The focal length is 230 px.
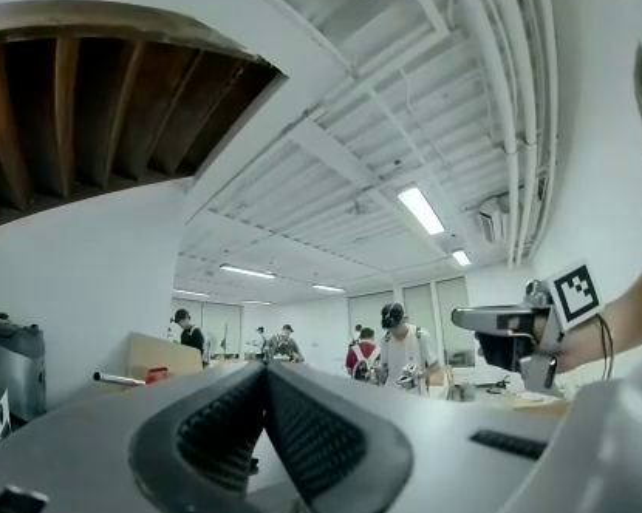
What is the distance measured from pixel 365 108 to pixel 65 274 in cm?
228.9

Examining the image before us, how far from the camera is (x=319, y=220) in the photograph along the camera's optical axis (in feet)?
9.994

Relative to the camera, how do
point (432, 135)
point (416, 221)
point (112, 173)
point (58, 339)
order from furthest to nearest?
point (416, 221) > point (432, 135) > point (112, 173) > point (58, 339)

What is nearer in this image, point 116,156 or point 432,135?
point 116,156

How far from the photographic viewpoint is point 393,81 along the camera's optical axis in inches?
51.05

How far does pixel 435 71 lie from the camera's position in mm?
1231

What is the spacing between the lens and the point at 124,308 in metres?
1.202

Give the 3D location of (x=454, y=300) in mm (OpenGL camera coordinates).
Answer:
(2889, -939, -4925)

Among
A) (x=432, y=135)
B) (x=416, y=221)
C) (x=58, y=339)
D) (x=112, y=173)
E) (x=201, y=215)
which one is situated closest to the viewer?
(x=58, y=339)

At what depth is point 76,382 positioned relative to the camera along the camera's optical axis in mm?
818

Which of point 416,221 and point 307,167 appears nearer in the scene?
point 307,167

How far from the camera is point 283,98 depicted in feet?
3.607

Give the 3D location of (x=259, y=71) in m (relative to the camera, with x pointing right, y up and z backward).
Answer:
(-0.296, 1.048, -1.070)

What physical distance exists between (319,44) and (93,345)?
210.7cm

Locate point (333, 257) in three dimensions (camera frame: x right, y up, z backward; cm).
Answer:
(22.8, -1.4, -430.1)

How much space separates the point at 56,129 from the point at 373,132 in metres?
1.983

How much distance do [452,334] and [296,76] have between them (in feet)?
17.667

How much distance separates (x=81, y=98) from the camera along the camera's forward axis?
0.534 metres

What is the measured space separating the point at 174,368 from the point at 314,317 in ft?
12.915

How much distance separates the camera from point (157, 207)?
150.4 centimetres

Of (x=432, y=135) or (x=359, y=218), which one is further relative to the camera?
(x=359, y=218)

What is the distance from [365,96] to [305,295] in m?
4.490

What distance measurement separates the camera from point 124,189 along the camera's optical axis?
1247mm
